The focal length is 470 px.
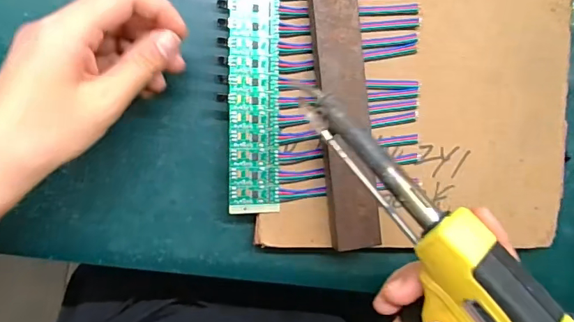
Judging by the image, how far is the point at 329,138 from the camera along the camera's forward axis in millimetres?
261

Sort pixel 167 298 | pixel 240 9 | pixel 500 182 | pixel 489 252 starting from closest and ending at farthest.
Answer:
pixel 489 252 → pixel 240 9 → pixel 500 182 → pixel 167 298

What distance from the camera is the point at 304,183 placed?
1.029 feet

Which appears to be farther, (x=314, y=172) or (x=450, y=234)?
(x=314, y=172)

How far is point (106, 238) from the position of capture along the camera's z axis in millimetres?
319

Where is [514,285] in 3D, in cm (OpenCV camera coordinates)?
(10.1, 5.5, 21.2)

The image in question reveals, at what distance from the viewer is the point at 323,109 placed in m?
0.248

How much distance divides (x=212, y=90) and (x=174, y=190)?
72 mm

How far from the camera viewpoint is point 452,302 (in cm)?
22.9

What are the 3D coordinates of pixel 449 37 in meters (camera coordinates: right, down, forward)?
(0.113, -0.086, 0.319)

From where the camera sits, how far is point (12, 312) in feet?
3.556

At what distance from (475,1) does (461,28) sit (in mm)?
22

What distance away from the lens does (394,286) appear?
0.251m

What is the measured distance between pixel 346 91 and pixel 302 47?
0.144 feet

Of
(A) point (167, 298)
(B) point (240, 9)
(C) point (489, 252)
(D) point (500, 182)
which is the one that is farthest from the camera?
(A) point (167, 298)

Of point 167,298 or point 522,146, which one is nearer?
point 522,146

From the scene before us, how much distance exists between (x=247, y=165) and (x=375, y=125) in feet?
0.300

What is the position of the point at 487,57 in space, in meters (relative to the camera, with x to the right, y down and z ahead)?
(0.141, -0.073, 0.325)

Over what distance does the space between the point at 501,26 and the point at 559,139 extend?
0.091 meters

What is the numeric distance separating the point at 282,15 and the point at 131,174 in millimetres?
144

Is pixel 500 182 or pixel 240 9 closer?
pixel 240 9

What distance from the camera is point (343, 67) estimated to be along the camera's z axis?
294mm

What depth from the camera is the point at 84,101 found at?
238 millimetres
